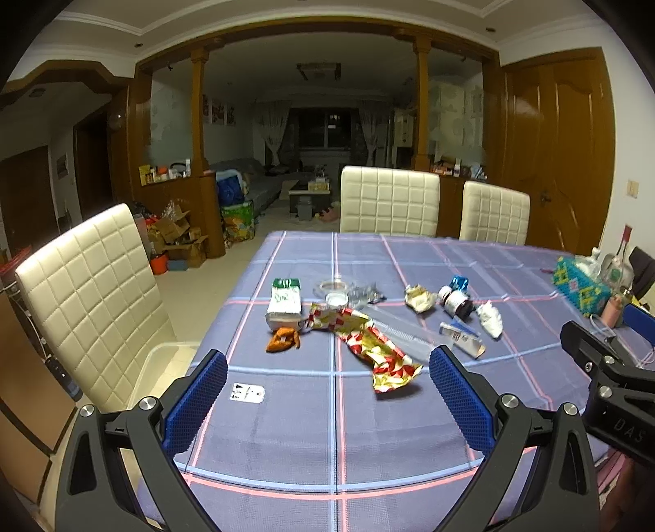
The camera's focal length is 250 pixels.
In camera coordinates, point x=472, y=429 has a depth of 0.07m.
Comparing point x=251, y=139 and point x=158, y=215, the smaller distance from the camera belongs to point x=158, y=215.
In terms of distance to the camera, between point x=349, y=211 and point x=276, y=490 the larger belongs to point x=349, y=211.
From the viewpoint of this photo, point x=328, y=151 is 5.33m away.
The estimated depth of point x=479, y=188 from the camera is 0.85m.
Point x=251, y=139 and point x=479, y=188 are 5.77m apart.
Straight-line distance, point x=158, y=215 to point x=349, y=211: 2.22m.
A straight line from point x=328, y=151 to point x=276, y=490 would be 6.04m long.
